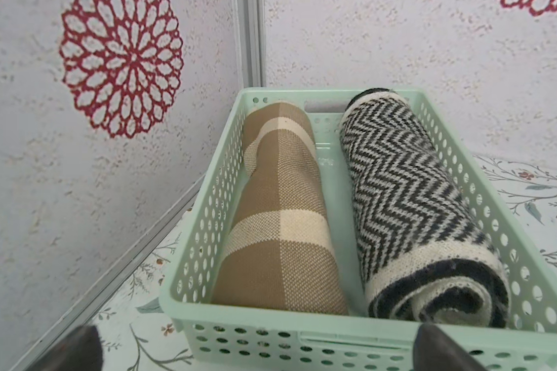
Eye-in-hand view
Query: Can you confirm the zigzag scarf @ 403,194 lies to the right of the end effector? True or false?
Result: True.
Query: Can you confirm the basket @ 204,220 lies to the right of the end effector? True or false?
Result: False.
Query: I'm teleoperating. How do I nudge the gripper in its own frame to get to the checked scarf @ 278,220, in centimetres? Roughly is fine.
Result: You'd move 1 centimetre to the right, 8 centimetres down and 16 centimetres forward.
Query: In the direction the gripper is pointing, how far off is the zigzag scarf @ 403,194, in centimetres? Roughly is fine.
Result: Approximately 17 centimetres.
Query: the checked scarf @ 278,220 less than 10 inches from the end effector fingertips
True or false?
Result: True.
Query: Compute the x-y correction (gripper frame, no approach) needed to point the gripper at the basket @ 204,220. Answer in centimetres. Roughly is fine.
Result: Aligning the claw with the basket @ 204,220 in the gripper's frame takes 5 centimetres left and 9 centimetres down.
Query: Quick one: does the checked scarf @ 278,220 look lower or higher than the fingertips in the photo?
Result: The checked scarf @ 278,220 is higher in the photo.
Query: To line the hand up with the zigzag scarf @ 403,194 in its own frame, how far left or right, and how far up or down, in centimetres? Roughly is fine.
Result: Aligning the claw with the zigzag scarf @ 403,194 in gripper coordinates takes 11 centimetres right and 6 centimetres down.
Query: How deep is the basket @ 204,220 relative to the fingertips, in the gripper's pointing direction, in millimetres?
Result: 169 millimetres from the fingertips.
